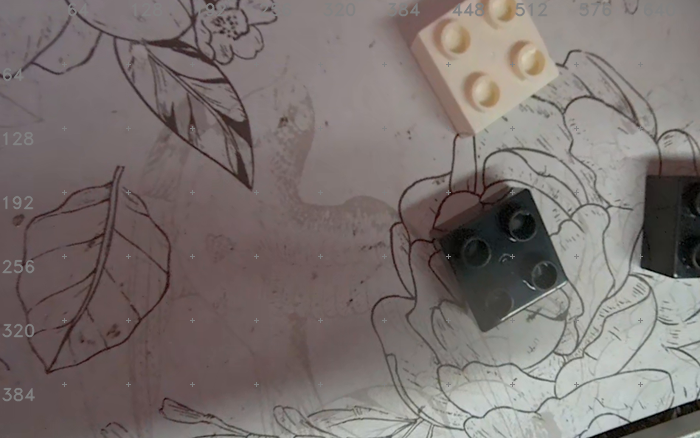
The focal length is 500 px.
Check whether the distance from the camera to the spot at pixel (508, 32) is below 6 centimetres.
No
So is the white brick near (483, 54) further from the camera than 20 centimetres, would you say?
No
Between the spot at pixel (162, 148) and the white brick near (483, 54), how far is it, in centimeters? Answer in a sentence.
The distance of the white brick near (483, 54) from the spot at pixel (162, 148) is about 9.8 centimetres.
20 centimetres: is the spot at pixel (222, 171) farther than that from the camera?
No
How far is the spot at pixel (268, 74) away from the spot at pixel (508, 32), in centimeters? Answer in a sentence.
As the crow flies, the spot at pixel (268, 74) to the spot at pixel (508, 32) is 7.3 centimetres.
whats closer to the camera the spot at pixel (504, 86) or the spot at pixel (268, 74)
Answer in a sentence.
Of the spot at pixel (504, 86) and the spot at pixel (268, 74), the shallower in depth is the spot at pixel (504, 86).
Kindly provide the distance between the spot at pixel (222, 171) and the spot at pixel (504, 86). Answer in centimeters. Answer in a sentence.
As the crow flies, the spot at pixel (222, 171) to the spot at pixel (504, 86) is 8.8 centimetres.
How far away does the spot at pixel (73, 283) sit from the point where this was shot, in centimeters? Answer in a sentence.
From where the picture was taken, the spot at pixel (73, 283) is about 16.8 centimetres away.
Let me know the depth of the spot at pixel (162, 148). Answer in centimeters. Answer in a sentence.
Seen from the camera, the spot at pixel (162, 148) lies at a depth of 16.5 centimetres.
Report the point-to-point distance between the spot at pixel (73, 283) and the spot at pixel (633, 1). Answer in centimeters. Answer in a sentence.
In the real scene, the spot at pixel (73, 283) and the spot at pixel (633, 1) are separated by 19.7 centimetres, point to point.
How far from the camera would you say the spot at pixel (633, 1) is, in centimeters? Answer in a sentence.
From where the picture was taken, the spot at pixel (633, 1) is about 15.7 centimetres away.
